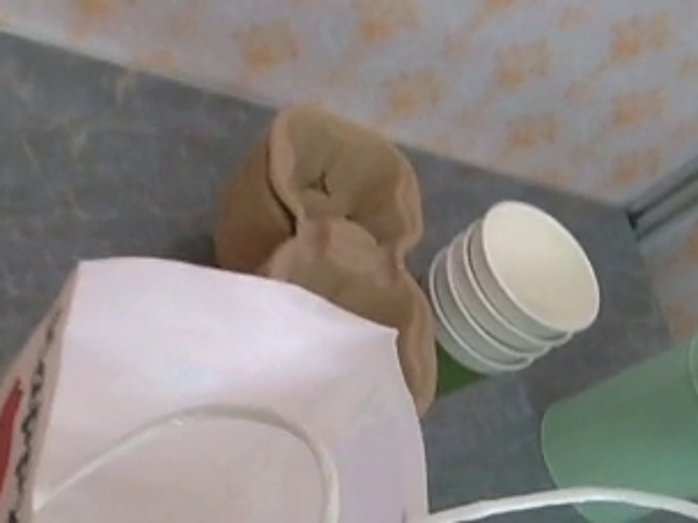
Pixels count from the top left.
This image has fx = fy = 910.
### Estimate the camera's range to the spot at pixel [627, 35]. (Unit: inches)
31.7 inches

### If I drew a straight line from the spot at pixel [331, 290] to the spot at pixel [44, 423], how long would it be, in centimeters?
32.0 centimeters

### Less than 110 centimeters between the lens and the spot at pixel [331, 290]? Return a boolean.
true

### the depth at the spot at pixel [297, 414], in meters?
0.316 meters

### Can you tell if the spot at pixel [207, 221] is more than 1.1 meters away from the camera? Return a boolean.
false

